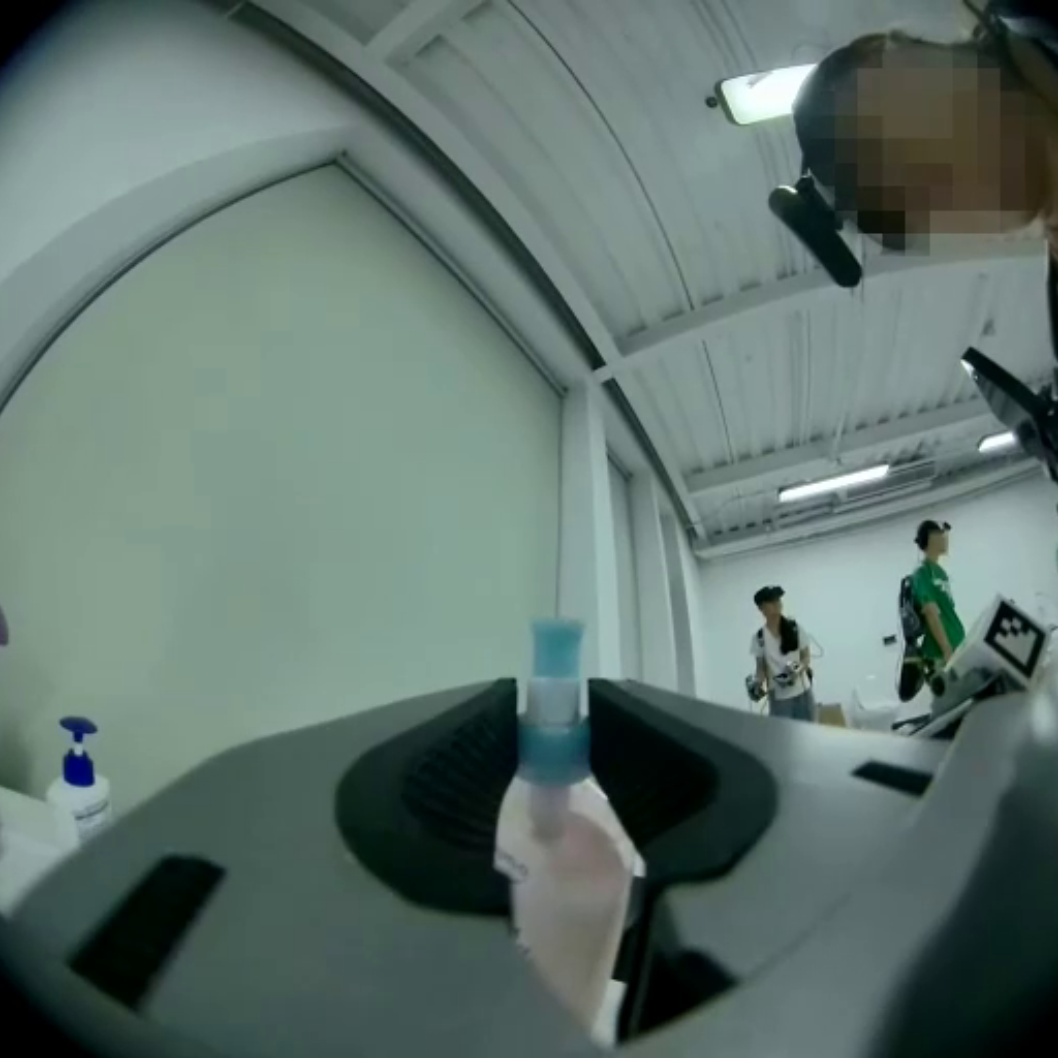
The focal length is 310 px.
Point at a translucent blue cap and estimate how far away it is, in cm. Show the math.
Position in the image: (554, 637)
Endpoints: (556, 620), (556, 676)
Size in pixels = 676 - 620 = 56 px
Physical size: about 1.9 cm
Depth = focal length * physical size / size in pixels = 310 * 1.9 / 56 = 10.5 cm
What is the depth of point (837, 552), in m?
3.08
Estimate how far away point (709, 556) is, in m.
3.75
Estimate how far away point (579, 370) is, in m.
1.60
